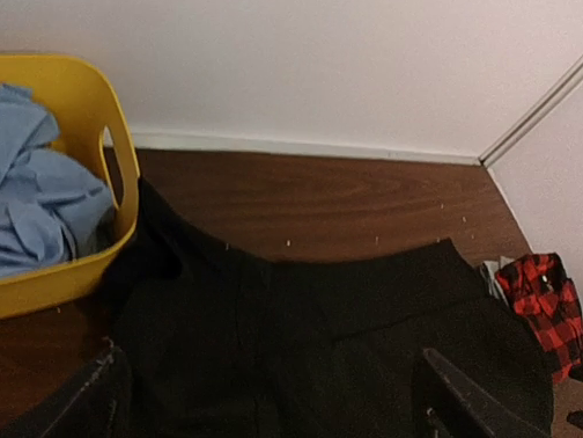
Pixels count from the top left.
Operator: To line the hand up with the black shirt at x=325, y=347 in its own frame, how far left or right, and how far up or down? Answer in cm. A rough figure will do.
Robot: right: 6, then down: 24
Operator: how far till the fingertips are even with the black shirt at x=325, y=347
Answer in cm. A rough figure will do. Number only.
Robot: 21
